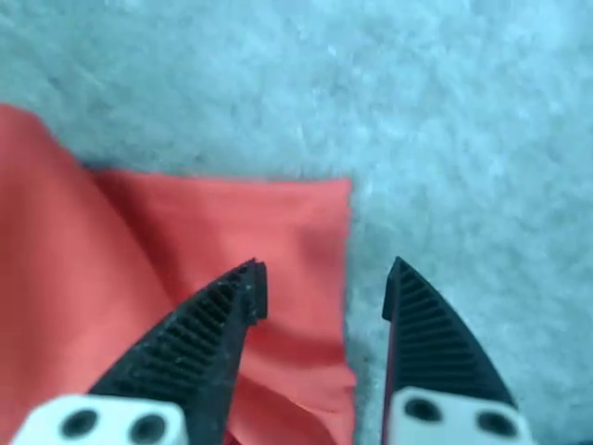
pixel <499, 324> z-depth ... 6.2 inches.
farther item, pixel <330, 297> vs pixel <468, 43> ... Pixel <330, 297>.
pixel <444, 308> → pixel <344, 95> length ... 2.6 inches.
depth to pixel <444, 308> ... 4.1 inches.
